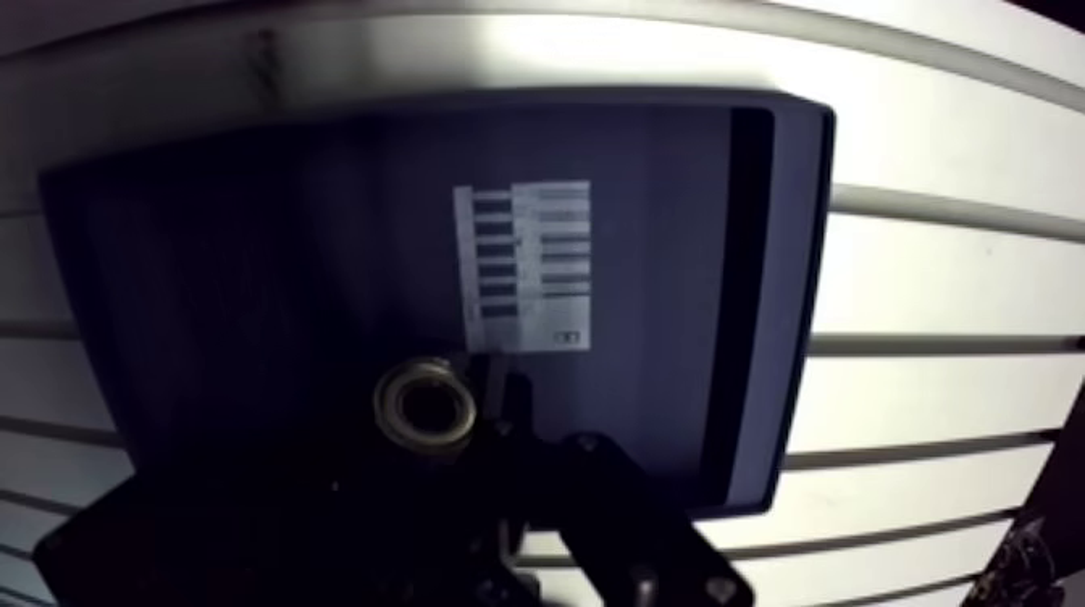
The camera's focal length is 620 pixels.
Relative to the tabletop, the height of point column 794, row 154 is 2.6 centimetres.
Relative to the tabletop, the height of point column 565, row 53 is 0.0 centimetres.
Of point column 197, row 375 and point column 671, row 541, point column 671, row 541 is higher.
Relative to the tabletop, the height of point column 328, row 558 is 9.6 centimetres.
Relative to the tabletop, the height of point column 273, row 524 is 8.8 centimetres.
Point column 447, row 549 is 9.4 centimetres above the tabletop.
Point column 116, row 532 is 9.1 centimetres above the tabletop.
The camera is 16.0 centimetres above the tabletop.
